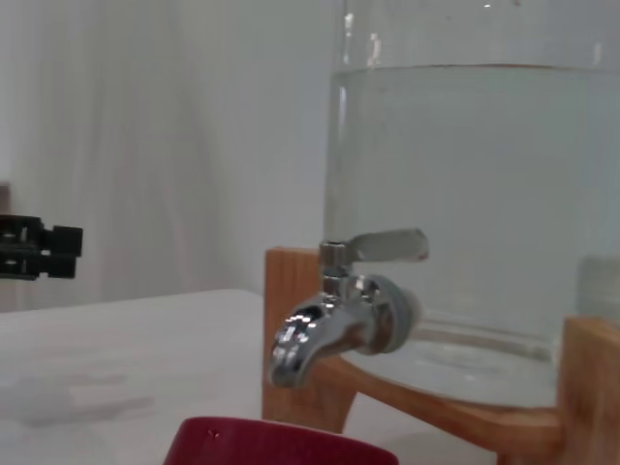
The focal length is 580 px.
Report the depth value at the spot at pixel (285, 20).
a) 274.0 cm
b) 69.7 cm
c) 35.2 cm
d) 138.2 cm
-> b)
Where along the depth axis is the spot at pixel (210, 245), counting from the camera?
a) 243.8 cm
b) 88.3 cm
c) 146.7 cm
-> b)
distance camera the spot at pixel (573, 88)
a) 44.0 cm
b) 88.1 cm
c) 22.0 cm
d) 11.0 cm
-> c)
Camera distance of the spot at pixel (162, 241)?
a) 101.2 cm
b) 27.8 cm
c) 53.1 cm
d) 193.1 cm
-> a)
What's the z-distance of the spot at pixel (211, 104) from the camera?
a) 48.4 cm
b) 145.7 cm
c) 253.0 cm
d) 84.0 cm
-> d)
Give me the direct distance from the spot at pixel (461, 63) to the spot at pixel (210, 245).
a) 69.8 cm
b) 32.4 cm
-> a)
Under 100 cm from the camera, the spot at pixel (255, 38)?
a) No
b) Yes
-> b)
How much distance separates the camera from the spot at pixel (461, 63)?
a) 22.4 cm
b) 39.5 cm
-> a)
